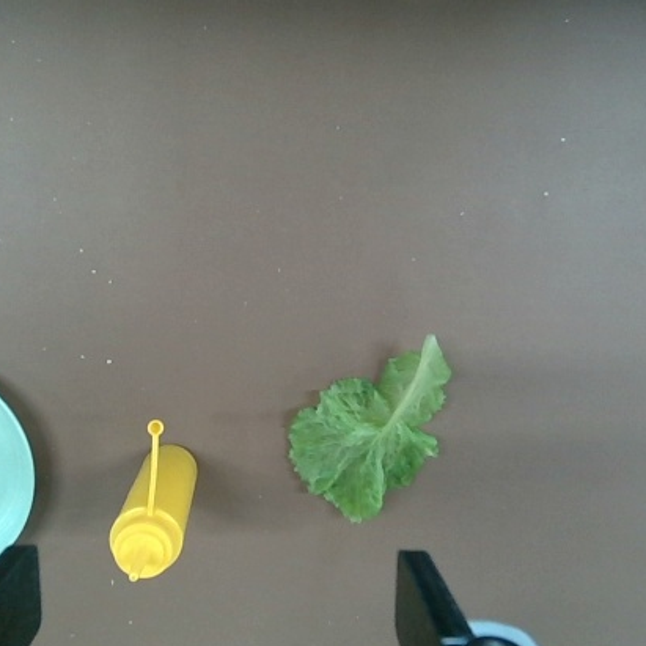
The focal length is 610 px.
### Sliding the camera sideways to get the yellow squeeze bottle at pixel [150, 528] out of the shot quickest, which way should it move, left or right?
right

### If the picture were rotated 270 degrees clockwise, would the yellow squeeze bottle at pixel [150, 528] appear above or below the green lettuce leaf?
below

